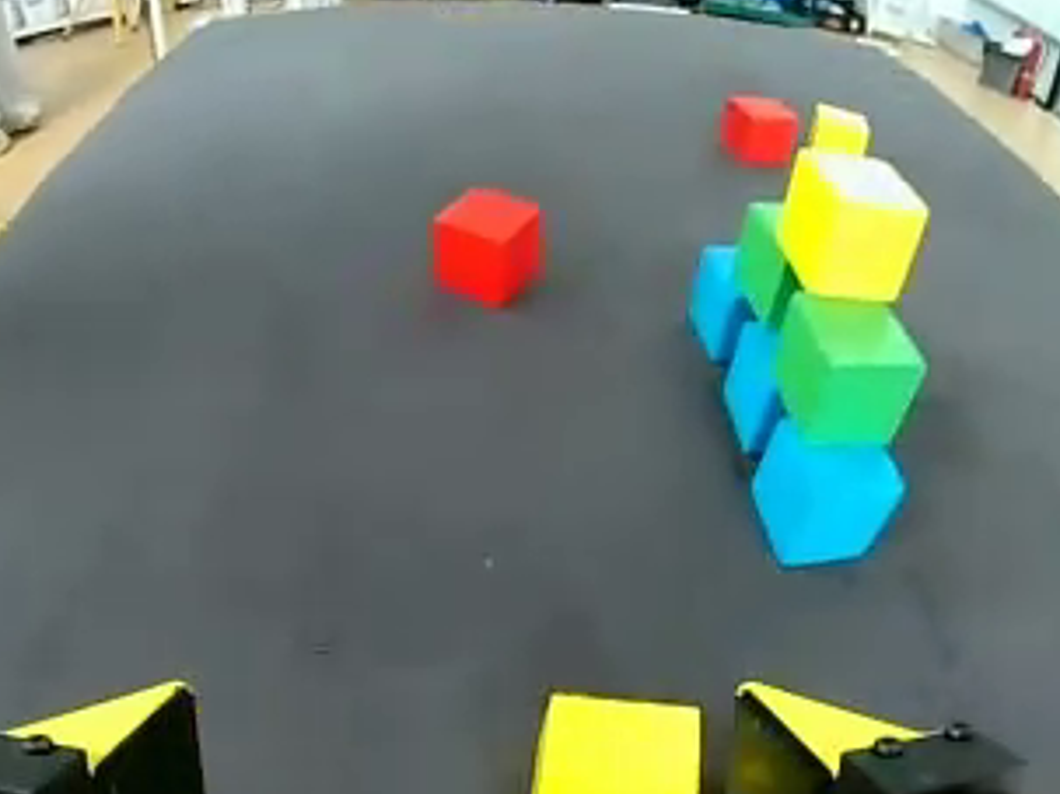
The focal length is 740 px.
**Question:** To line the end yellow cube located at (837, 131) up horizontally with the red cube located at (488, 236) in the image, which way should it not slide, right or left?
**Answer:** Right

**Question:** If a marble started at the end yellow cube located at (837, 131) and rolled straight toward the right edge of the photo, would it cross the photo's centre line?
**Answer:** No

